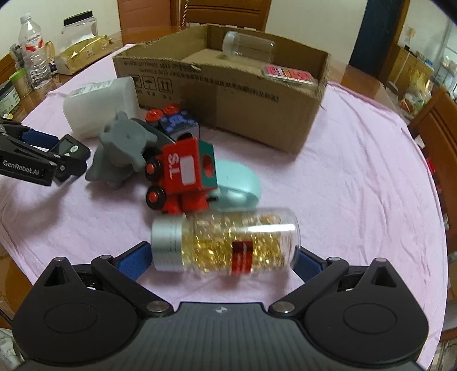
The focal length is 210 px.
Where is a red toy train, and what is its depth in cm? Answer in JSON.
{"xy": [181, 173], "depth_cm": 14.1}
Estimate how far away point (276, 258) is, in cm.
12.6
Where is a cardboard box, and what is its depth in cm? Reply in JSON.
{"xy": [184, 67], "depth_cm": 18.3}
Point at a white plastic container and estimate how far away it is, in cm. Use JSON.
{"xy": [91, 107], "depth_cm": 18.5}
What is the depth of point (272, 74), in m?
0.285
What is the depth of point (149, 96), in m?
0.234
